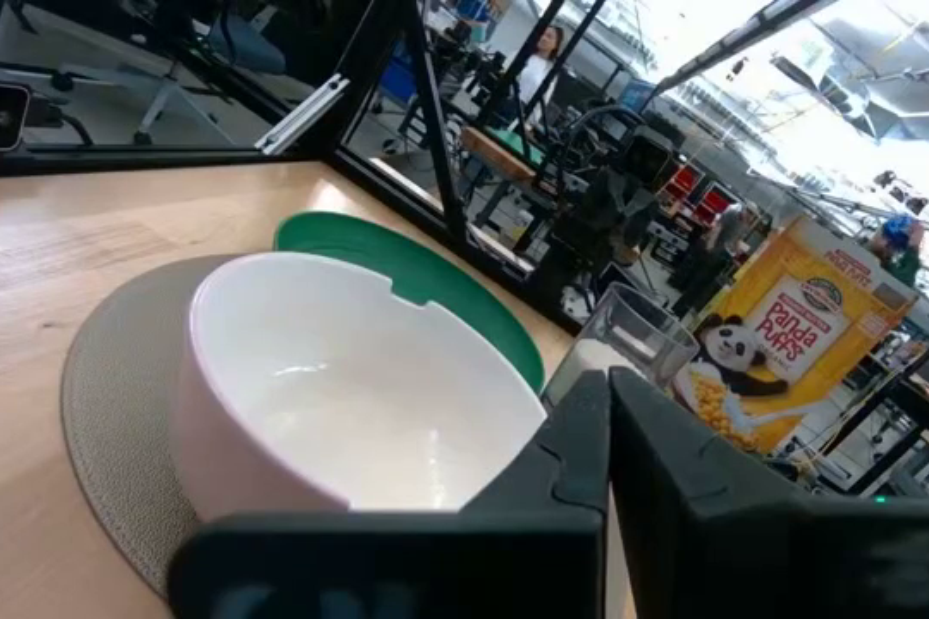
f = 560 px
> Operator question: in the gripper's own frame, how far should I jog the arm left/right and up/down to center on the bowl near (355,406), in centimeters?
12.0 centimeters to the left, 11.3 centimeters down.
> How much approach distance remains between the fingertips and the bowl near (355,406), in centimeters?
Roughly 18.9 centimeters.
